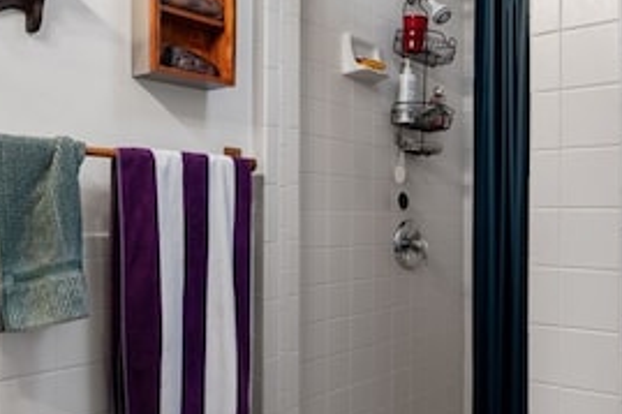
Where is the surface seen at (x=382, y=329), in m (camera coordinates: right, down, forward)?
(0.25, 0.42, 2.11)

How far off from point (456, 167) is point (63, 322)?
1.63 metres

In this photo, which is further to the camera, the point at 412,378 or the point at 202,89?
the point at 412,378

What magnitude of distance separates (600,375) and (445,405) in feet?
4.62

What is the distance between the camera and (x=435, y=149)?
228cm

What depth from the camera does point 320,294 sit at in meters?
1.91

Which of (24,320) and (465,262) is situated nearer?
(24,320)

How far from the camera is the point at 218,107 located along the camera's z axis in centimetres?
169

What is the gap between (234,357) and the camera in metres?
1.52

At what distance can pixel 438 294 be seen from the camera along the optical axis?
2340 mm

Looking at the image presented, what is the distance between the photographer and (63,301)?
123 centimetres

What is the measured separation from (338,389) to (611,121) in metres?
1.23

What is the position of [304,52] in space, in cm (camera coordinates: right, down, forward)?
(0, -45, 193)

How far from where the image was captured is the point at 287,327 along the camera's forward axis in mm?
1756

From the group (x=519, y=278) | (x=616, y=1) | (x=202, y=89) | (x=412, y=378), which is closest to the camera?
(x=616, y=1)

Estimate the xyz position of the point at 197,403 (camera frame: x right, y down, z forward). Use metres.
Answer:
(-0.25, 0.45, 1.46)

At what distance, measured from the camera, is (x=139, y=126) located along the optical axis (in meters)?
1.53

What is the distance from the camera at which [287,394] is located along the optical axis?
1.74m

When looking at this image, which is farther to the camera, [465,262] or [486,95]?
[465,262]

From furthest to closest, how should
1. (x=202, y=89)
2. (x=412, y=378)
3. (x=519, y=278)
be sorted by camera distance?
(x=412, y=378), (x=202, y=89), (x=519, y=278)

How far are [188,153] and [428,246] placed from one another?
3.72 feet

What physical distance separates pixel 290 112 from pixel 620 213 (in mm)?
994

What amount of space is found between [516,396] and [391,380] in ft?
2.83
